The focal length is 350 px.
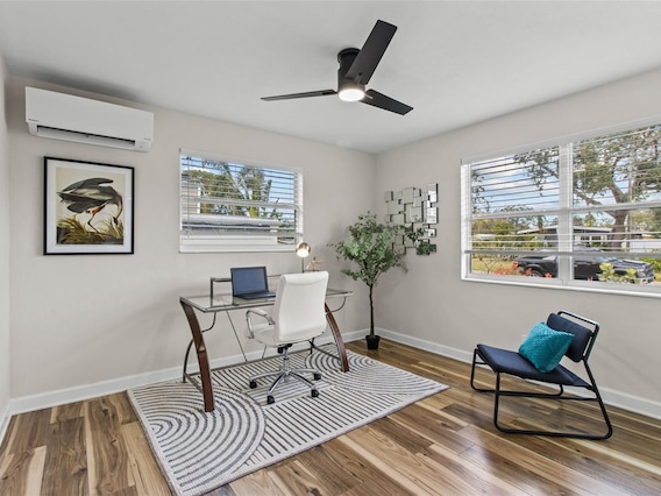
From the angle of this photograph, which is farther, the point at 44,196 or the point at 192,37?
the point at 44,196

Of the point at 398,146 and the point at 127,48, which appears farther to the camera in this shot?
the point at 398,146

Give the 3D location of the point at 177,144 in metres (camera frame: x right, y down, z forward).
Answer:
(-1.43, -0.96, 3.29)

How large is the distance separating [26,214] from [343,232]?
308cm

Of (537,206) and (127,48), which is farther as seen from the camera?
(537,206)

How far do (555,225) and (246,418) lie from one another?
3.02 m

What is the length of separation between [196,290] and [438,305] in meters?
2.61

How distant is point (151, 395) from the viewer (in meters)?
2.89

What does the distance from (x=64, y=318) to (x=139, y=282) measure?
582 mm

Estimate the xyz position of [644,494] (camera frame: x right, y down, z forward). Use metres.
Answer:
(1.56, 1.22, 1.76)

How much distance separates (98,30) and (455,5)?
2032 millimetres

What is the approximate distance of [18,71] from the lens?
2520 millimetres

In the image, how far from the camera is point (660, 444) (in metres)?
2.19

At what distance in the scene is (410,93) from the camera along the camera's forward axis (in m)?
2.91

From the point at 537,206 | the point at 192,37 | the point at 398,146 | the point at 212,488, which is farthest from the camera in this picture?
the point at 398,146

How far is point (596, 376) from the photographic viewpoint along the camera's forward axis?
2818mm

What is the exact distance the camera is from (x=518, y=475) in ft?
6.25

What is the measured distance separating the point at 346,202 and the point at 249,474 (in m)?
3.24

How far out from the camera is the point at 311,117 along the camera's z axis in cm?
344

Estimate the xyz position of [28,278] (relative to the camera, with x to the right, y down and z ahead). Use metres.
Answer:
(-2.28, 0.23, 2.65)

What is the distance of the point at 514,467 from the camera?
6.47 feet

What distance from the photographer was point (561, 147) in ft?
10.0

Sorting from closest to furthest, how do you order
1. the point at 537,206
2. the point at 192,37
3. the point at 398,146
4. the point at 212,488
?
1. the point at 212,488
2. the point at 192,37
3. the point at 537,206
4. the point at 398,146
